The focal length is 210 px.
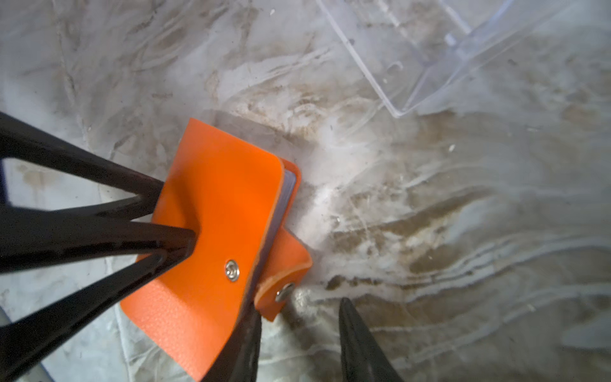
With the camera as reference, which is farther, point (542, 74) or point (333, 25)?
point (333, 25)

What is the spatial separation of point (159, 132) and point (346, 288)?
0.469 ft

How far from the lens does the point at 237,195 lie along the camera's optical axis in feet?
0.312

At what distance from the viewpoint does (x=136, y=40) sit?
0.152 meters

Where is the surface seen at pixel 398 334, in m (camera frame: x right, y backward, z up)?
(0.041, -0.091, -0.058)

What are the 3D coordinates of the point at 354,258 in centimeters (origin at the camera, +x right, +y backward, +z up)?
(2.4, -9.8, -3.0)

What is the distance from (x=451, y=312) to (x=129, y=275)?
0.133 meters

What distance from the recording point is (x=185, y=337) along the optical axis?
9.8 cm

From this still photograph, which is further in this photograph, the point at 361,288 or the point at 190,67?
the point at 190,67

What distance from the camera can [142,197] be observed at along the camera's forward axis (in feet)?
0.391

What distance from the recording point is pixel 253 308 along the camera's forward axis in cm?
8.6

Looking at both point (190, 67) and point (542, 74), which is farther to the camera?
point (190, 67)

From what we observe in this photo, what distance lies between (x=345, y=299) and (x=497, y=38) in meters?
0.121

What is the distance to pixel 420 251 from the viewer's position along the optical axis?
9.1 centimetres

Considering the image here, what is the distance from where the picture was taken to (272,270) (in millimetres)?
95

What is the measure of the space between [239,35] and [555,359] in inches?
7.81

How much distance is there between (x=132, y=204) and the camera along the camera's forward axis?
0.387ft

